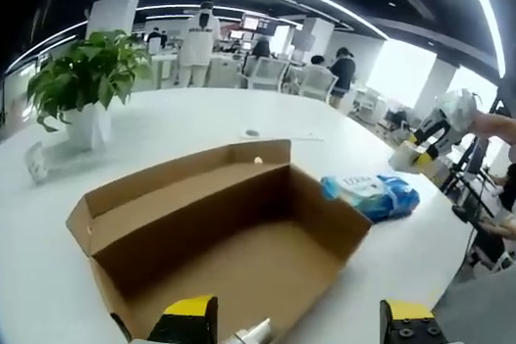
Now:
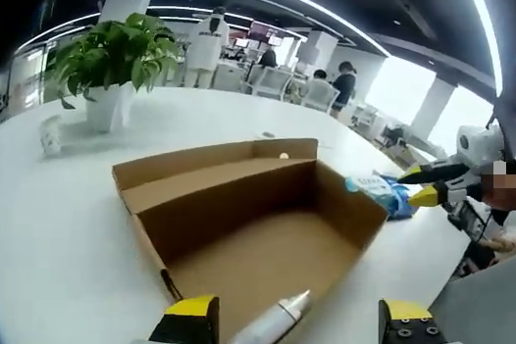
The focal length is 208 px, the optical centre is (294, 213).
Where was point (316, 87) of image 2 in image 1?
[313, 74]
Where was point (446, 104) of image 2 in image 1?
[449, 85]
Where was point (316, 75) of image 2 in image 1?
[314, 61]
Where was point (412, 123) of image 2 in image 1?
[415, 106]
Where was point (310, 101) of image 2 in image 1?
[308, 88]
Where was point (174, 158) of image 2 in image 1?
[143, 178]
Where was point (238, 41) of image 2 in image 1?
[233, 33]
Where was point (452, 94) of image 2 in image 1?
[454, 75]
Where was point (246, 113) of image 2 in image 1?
[232, 110]
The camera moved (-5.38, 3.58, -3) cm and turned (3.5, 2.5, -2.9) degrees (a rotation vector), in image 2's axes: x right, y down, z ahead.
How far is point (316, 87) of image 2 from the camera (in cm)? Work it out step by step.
Match in image 1: (313, 74)
Lens distortion: too large to triangulate
Depth ~ 277.4 cm
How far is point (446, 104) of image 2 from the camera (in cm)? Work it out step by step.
Match in image 1: (449, 85)
Lens distortion: too large to triangulate
Depth ~ 356.3 cm
